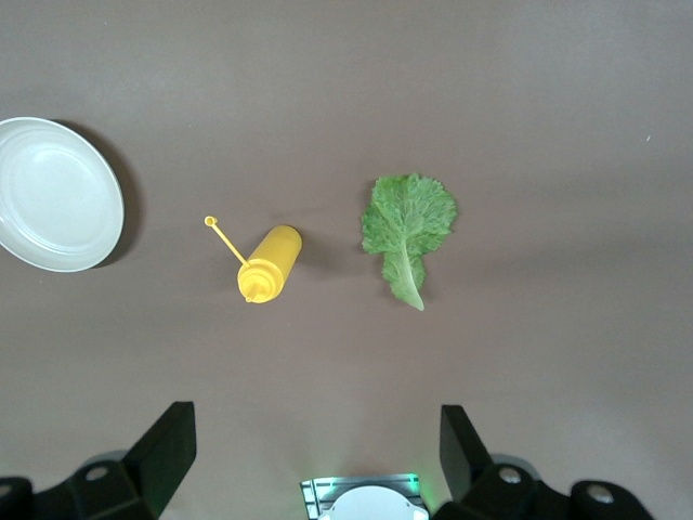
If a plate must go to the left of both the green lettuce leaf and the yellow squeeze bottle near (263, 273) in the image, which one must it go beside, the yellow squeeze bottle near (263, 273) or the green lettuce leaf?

the yellow squeeze bottle

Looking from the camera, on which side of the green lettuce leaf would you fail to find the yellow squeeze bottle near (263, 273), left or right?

right

